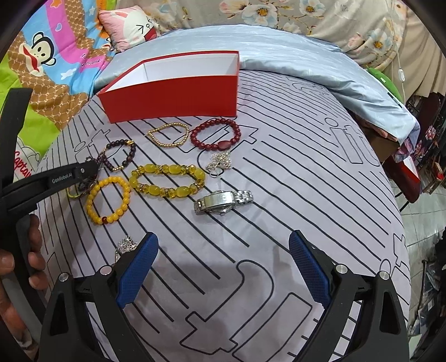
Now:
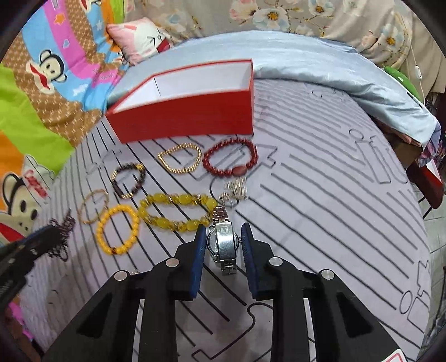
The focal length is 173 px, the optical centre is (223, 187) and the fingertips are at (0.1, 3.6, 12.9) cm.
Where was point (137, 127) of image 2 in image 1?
[126, 108]
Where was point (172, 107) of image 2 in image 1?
[161, 89]
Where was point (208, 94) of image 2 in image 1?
[196, 79]
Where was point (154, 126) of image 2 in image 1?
[143, 107]
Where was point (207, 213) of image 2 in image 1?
[195, 181]
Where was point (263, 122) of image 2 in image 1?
[245, 107]
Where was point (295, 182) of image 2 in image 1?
[274, 157]
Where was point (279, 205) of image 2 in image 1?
[260, 175]
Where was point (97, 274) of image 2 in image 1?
[86, 245]
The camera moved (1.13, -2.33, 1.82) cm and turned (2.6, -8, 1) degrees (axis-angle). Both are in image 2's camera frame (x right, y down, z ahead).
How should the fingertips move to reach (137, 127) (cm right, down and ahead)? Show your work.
In image 1: (126, 108)
Lens distortion: too large to triangulate
Depth ≈ 23.1 cm
Right of the camera ≈ -13.4 cm
Down from the camera ≈ -9.2 cm
Offset = (right, down, depth) - fingertips = (-13.4, -9.2, 23.1) - (0.1, 3.6, 12.9) = (-13.5, -12.8, 10.2) cm
Between the fingers? no
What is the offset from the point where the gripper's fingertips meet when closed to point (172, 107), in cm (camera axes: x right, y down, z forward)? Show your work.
In image 1: (161, 89)
Lens distortion: too large to triangulate
Depth ≈ 19.8 cm
Right of the camera ≈ -6.6 cm
Down from the camera ≈ -10.3 cm
Offset = (right, down, depth) - fingertips = (-6.6, -10.3, 19.8) - (0.1, 3.6, 12.9) = (-6.7, -13.9, 6.9) cm
Between the fingers? no
